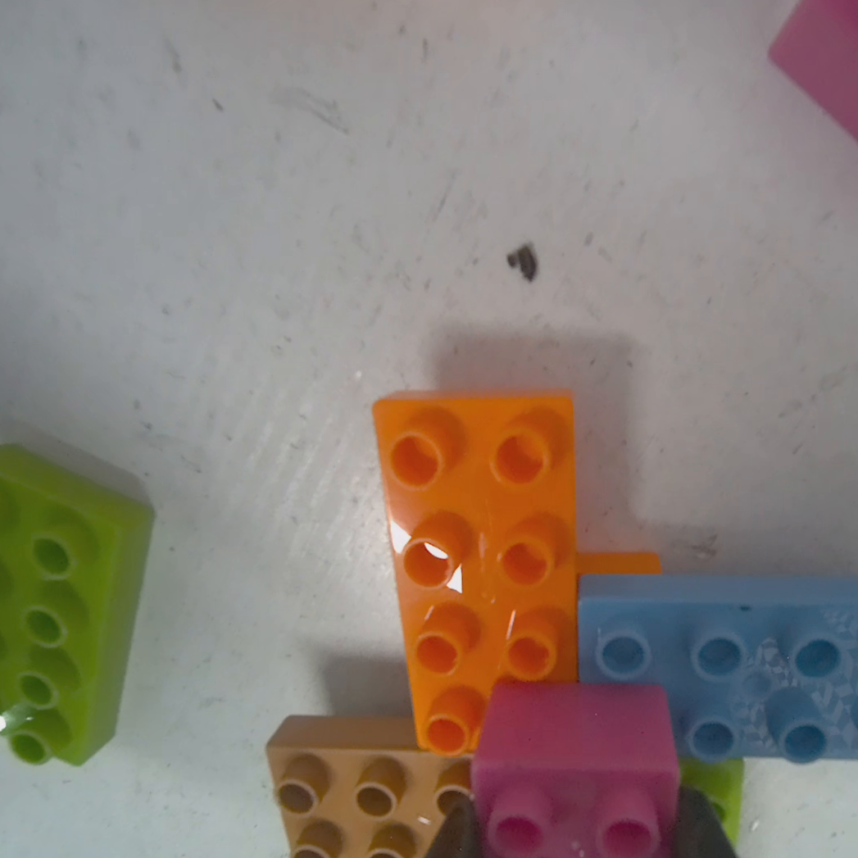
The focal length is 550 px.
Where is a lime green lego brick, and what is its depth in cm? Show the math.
Position in the image: (41, 586)
Opposite edges: (7, 736), (56, 467)
Span in pixels = √((56 − 7)² + (736 − 467)²) = 273 px
Actual span ≈ 6.1 cm
Depth = focal length × actual span / span in pixels = 550 × 6.1 / 273 = 12.3 cm
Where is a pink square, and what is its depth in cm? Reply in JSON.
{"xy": [577, 757], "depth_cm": 8.8}
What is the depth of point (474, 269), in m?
0.098
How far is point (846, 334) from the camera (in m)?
0.097
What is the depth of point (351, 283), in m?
0.100
